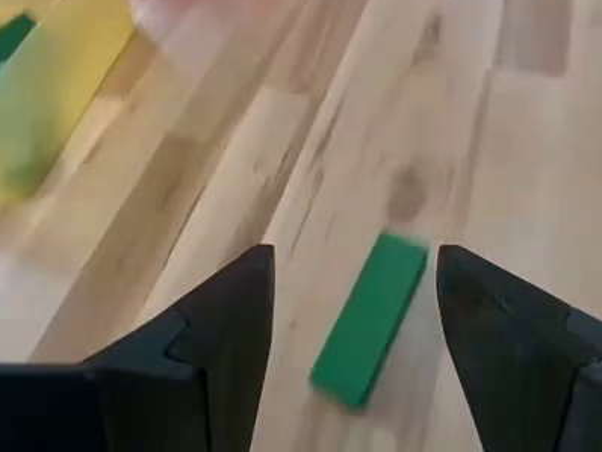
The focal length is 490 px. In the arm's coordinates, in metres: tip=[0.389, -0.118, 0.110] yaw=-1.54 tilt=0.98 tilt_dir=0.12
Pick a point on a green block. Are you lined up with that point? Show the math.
Green block: at (345, 374)
Spot straight below the gripper: (379, 395)
Error right in the image ≈ -0.013 m
Error up in the image ≈ 0.006 m
Image right, in the arm's axes = (cos(yaw), sin(yaw)) = (cos(-1.54), sin(-1.54)) = (0.031, -1.000)
Image up, in the arm's axes = (-sin(yaw), cos(yaw)) = (1.000, 0.031)
Move = error right × image right + error up × image up = -0.013 × (0.031, -1.000) + 0.006 × (1.000, 0.031) = (0.006, 0.013) m
Target = tip + move = (0.389, -0.118) + (0.006, 0.013) = (0.395, -0.105) m
Length of the move = √(0.006² + 0.013²) = 0.014 m
Lined up (within 0.02 m)? 0.014 < 0.02, so yes
